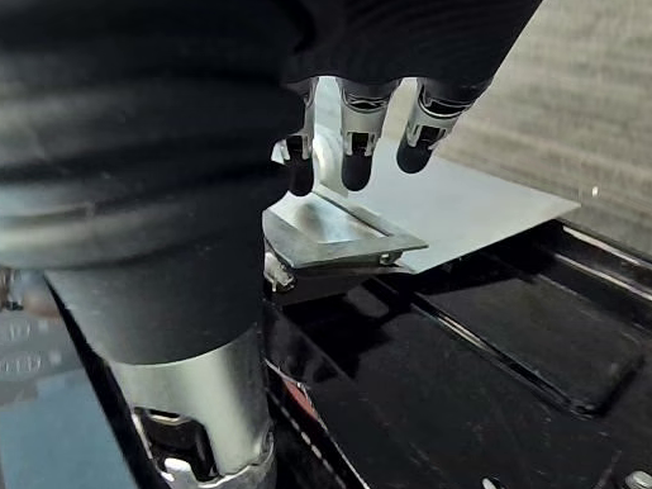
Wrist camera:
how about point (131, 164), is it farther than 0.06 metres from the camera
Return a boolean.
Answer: false
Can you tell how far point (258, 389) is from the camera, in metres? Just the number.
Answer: 0.074
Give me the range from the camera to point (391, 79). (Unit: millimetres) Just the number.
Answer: 86
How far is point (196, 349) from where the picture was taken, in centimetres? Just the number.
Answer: 6.1
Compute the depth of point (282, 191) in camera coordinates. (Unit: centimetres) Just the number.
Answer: 6.2
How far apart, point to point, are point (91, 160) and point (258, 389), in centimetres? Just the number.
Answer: 5.1
